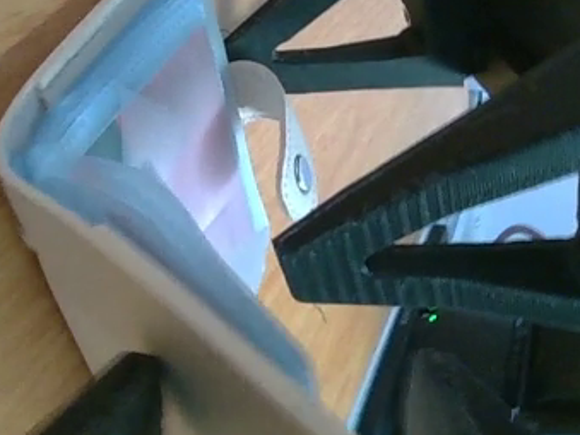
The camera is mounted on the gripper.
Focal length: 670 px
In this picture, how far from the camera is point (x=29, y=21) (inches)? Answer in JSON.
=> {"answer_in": 4.7}
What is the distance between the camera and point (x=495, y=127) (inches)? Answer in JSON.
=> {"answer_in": 4.2}
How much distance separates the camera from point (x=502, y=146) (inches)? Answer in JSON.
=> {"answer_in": 4.2}
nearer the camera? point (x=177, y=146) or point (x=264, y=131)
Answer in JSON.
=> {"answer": "point (x=177, y=146)"}
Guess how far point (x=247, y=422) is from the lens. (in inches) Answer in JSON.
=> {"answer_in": 3.3}
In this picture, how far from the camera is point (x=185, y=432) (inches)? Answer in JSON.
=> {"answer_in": 4.0}
